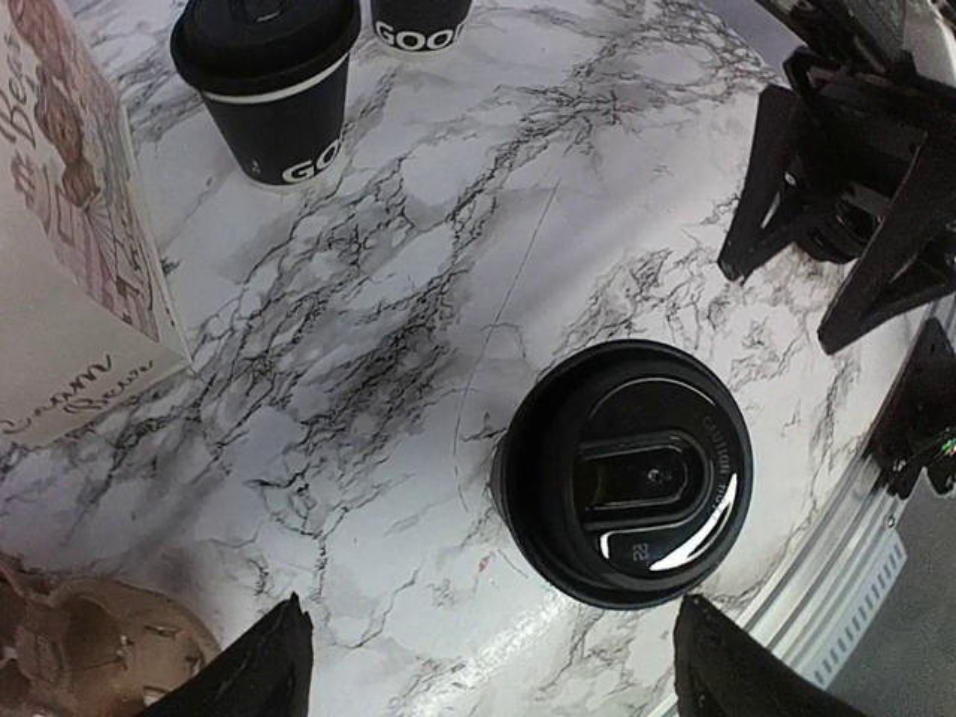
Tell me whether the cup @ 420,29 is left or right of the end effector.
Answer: left
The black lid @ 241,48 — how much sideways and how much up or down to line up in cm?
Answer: left 9.9 cm; up 13.8 cm
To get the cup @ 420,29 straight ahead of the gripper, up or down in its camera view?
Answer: up
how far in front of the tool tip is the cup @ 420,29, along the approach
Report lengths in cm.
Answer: 28.3 cm
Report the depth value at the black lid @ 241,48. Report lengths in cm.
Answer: 15.6 cm
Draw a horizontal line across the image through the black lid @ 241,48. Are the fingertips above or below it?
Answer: below
